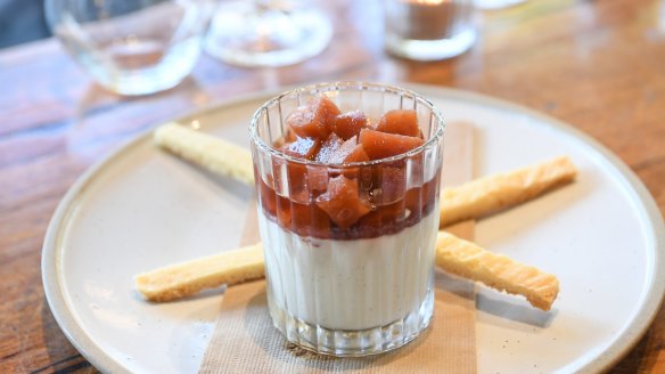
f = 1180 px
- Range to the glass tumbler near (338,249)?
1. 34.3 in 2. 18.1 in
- 2.
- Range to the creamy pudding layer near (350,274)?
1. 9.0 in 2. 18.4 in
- 2.
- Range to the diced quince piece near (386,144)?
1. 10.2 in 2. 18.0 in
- 2.
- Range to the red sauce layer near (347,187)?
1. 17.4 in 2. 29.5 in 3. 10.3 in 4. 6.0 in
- 1.
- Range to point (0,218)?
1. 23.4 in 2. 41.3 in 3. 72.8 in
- 1.
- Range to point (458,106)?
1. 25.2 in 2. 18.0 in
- 1.
